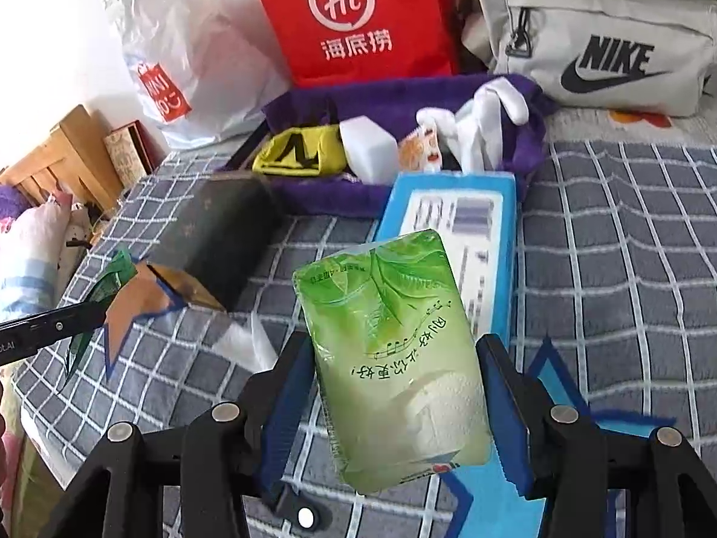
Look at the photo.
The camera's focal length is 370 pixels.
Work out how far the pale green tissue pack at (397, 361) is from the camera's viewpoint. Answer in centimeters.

10.5 centimeters

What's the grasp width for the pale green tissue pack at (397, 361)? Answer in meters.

0.048 meters

